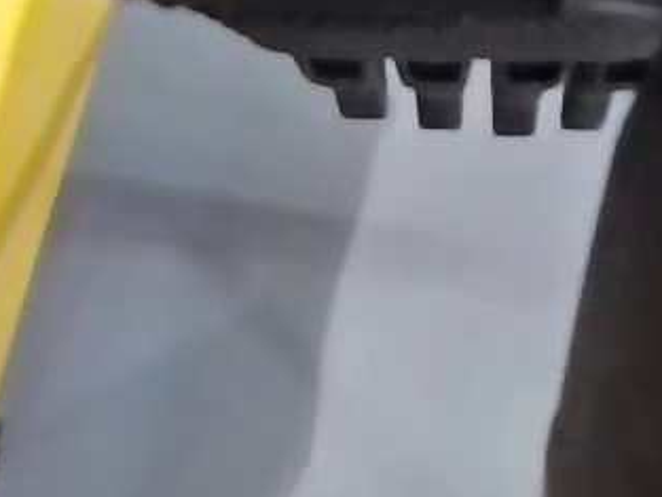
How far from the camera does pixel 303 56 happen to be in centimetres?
8.9

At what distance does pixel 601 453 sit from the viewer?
56 millimetres

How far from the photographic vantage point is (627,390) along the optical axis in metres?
0.052

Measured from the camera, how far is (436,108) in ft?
0.451

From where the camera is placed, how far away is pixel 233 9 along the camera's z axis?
0.068m

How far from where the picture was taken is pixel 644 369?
0.165ft

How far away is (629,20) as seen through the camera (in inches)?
2.20

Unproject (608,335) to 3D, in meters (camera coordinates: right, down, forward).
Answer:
(0.025, 0.008, 0.055)

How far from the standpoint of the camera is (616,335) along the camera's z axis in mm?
54

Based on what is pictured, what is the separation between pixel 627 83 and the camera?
92 millimetres
